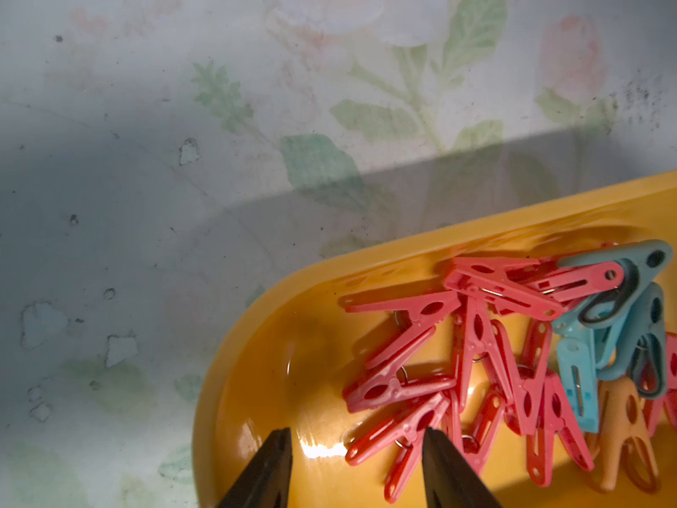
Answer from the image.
The depth at point (557, 296) is 129 mm.
The direct distance between point (596, 264) and point (107, 244) works out to 227 mm.
Point (225, 74) sits 146 mm from the camera.
Going straight from point (425, 459) to point (557, 296) covers 98 mm.
Of point (107, 244) and point (565, 46), the one sitting further away is point (565, 46).
